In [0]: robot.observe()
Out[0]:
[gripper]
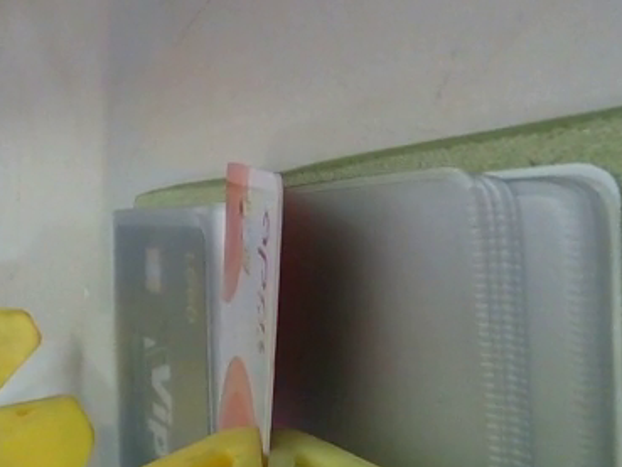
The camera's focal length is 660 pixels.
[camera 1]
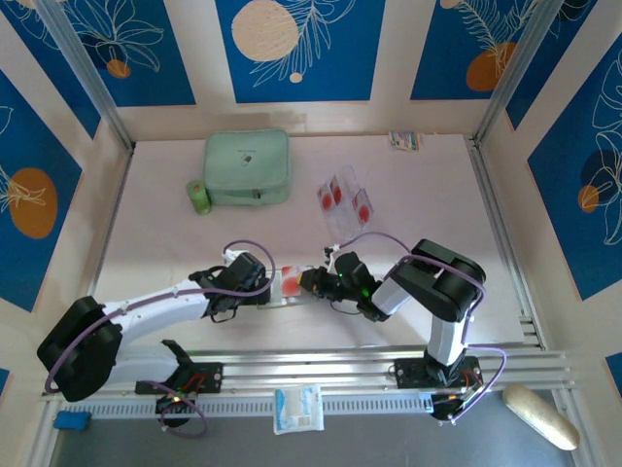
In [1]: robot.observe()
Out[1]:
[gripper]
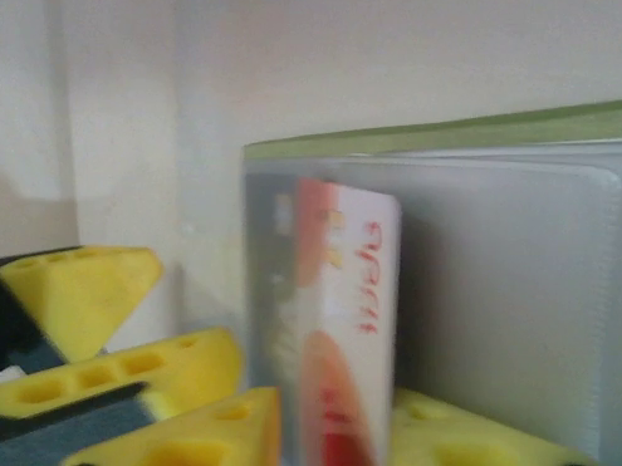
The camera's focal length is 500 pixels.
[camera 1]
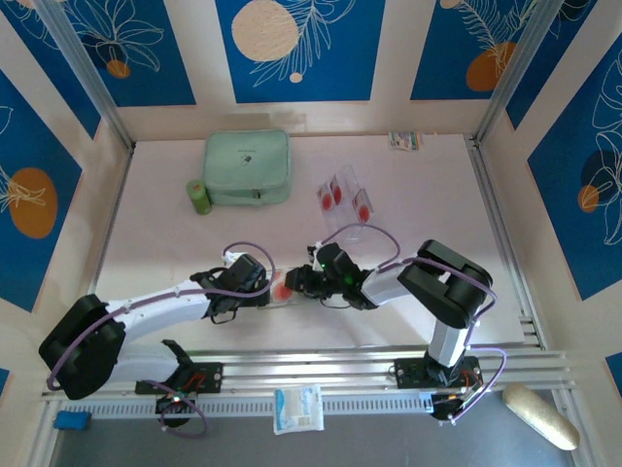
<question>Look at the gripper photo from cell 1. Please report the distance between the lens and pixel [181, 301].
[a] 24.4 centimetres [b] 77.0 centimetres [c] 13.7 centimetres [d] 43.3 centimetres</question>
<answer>a</answer>
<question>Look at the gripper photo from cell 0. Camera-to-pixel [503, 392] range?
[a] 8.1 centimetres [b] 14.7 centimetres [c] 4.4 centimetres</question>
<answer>a</answer>
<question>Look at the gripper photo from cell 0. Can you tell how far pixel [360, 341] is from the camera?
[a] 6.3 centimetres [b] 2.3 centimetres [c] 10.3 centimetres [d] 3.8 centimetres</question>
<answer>c</answer>
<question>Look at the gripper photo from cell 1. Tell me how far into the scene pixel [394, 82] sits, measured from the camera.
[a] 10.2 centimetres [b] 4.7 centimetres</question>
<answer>a</answer>
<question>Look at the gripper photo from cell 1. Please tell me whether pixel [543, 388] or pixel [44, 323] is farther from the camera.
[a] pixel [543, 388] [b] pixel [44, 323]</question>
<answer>b</answer>
